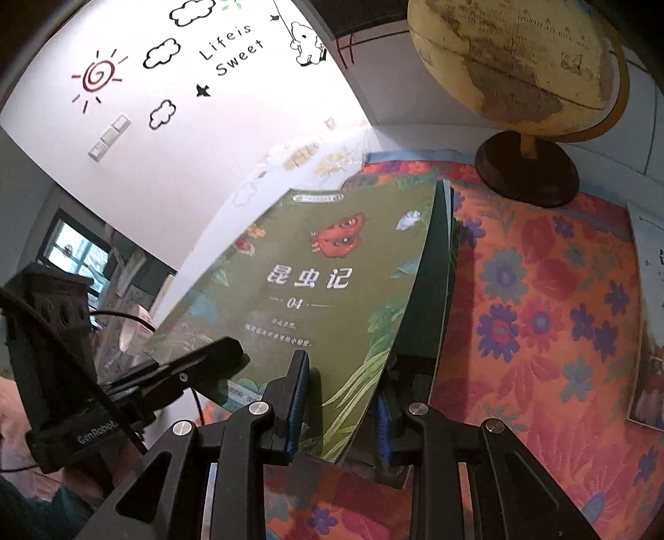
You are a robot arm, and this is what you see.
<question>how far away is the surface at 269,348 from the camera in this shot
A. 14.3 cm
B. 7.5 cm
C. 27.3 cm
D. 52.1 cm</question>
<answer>A</answer>
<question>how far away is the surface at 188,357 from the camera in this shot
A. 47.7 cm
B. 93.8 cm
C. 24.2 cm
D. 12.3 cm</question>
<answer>D</answer>
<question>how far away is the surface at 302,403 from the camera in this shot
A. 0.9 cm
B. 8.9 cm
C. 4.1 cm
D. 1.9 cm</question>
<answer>B</answer>
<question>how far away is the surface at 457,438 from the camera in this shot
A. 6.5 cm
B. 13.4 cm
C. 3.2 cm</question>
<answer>A</answer>
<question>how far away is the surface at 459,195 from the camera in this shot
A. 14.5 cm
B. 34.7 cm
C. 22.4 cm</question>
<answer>C</answer>
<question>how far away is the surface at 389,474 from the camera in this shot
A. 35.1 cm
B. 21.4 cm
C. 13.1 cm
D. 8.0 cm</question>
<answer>C</answer>
